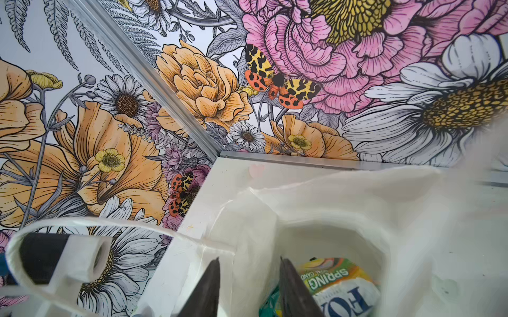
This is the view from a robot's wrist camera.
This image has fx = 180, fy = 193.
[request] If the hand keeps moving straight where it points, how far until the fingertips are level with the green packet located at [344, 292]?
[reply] ~41 millimeters.
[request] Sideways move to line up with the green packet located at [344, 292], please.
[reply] 95 millimeters to the right.
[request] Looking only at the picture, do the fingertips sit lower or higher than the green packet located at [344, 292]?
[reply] Higher.
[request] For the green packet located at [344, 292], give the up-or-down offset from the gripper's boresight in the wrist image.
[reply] 92 millimeters down.
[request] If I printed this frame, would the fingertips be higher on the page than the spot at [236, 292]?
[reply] Yes.
